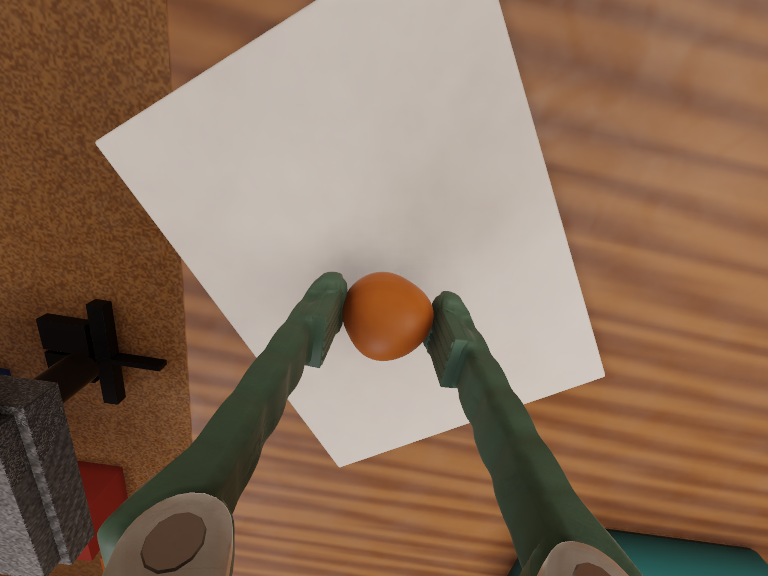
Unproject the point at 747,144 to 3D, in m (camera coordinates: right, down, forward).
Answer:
(0.199, -0.079, 0.188)

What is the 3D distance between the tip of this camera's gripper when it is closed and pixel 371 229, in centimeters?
5.6

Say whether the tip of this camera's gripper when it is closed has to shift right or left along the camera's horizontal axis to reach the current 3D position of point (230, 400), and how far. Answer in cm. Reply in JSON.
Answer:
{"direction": "left", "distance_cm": 4.2}

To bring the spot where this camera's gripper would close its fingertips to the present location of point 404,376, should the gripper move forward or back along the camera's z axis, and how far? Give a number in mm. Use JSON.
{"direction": "forward", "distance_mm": 72}

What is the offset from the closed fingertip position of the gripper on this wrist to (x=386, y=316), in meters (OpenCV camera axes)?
(0.000, 0.000, -0.024)

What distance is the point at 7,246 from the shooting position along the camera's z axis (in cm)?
103.7

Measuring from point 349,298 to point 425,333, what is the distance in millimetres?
39

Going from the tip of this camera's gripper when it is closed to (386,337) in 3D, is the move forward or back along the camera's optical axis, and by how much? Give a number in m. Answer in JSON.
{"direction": "back", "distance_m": 0.024}

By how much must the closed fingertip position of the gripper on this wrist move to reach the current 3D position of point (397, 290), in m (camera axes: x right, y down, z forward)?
(0.005, -0.011, -0.019)

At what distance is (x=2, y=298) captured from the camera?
110.8 centimetres

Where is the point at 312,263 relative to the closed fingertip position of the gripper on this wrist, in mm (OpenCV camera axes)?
(-46, -28, 39)

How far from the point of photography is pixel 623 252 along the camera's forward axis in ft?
0.70

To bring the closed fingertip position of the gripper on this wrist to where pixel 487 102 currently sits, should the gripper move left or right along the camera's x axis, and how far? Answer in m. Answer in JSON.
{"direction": "right", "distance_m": 0.052}

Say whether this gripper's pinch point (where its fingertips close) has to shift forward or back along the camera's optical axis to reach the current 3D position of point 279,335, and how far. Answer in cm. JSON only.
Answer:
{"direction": "back", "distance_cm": 5.5}

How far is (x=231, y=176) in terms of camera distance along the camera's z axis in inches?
7.66

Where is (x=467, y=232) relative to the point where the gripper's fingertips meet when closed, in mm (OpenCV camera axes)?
(49, -46, 29)

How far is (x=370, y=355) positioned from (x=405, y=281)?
39 mm

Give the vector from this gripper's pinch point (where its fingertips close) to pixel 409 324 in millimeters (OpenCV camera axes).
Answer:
(10, 4, -24)

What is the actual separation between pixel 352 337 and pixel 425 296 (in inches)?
1.56

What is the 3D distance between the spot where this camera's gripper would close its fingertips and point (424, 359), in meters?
0.08
